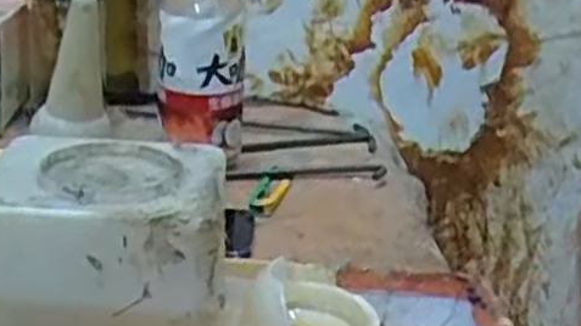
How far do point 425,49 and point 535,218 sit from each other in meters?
0.223

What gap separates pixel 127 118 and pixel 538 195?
0.443 meters

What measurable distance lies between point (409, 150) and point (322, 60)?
133mm

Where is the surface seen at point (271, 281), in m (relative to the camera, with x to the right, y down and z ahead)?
(-0.010, 0.060, 0.463)

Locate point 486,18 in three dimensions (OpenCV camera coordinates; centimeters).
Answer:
(19.4, -14.3, 93.7)

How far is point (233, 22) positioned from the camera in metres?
0.726

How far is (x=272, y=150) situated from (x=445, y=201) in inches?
9.99

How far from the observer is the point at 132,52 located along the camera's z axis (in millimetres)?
948

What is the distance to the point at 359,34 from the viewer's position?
0.935 metres

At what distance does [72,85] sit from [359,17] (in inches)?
12.50

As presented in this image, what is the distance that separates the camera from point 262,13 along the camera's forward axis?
917mm

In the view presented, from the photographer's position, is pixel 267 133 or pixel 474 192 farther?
pixel 474 192

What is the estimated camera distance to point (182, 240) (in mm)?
402

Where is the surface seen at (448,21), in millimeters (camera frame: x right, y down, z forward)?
(156, -141, 936)

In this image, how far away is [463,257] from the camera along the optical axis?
102.1cm

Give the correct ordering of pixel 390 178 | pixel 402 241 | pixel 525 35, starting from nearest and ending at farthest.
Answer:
pixel 402 241, pixel 390 178, pixel 525 35

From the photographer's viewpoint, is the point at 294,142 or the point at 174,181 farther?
the point at 294,142

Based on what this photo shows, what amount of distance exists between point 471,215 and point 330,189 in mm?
291

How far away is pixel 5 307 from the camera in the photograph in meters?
0.407

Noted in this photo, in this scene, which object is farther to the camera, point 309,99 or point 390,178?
point 309,99

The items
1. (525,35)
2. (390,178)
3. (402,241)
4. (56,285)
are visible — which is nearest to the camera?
(56,285)

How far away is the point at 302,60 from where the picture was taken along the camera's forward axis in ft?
3.085

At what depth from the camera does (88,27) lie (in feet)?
2.424
